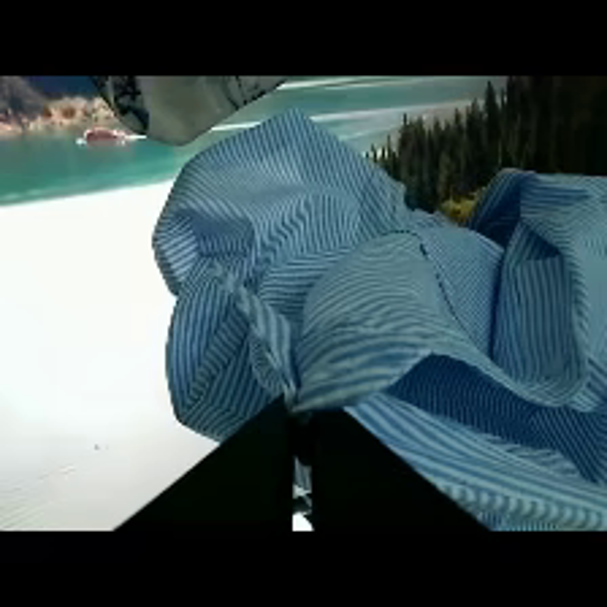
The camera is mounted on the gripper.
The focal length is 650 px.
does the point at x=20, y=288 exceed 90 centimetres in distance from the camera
no
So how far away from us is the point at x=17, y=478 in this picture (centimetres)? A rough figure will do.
Somewhere near 40 centimetres.
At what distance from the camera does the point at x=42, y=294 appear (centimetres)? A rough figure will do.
I'd say 39 centimetres.
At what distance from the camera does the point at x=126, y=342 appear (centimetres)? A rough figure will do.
Maybe 42 centimetres.
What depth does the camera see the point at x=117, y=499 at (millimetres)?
I'd say 427 millimetres.
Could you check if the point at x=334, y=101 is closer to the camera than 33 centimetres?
no
